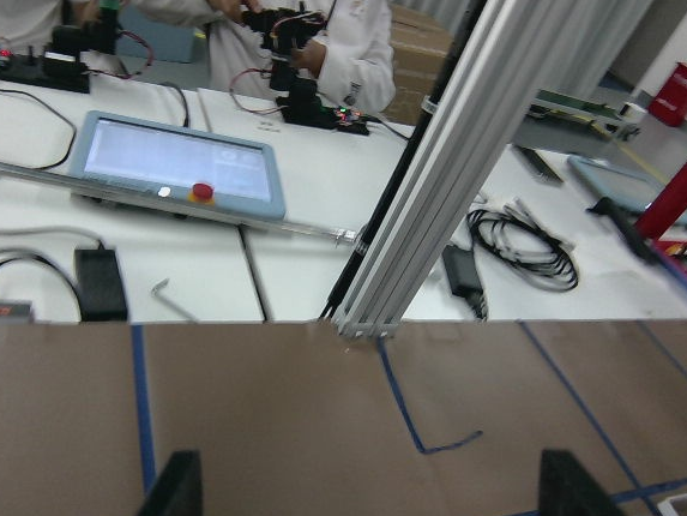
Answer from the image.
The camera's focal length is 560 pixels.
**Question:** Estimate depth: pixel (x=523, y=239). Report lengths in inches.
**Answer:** 42.1 in

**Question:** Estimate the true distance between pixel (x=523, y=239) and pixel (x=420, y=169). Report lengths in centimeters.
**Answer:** 66.3 cm

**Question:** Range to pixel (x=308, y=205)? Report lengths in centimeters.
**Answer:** 91.3 cm

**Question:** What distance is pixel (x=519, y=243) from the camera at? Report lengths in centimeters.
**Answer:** 105.8 cm

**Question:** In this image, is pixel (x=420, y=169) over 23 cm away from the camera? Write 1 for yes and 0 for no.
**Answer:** 1

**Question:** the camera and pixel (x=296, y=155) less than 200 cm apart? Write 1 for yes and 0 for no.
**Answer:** 1

